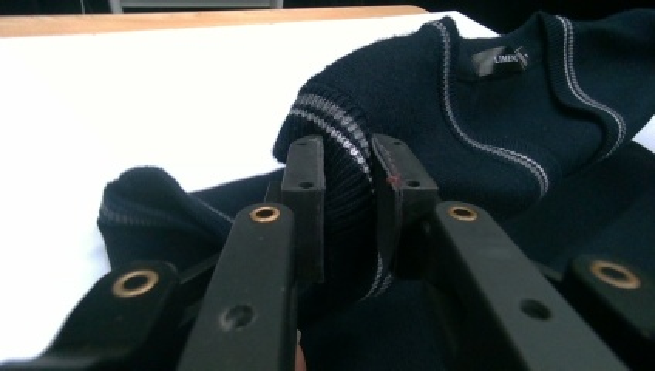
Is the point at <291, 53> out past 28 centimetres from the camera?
Yes

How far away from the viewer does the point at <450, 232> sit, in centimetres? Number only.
7.2

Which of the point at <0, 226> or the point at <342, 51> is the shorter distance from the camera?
point at <0, 226>

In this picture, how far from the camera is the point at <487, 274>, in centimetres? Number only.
6.1

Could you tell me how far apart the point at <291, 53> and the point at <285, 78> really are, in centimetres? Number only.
6.3

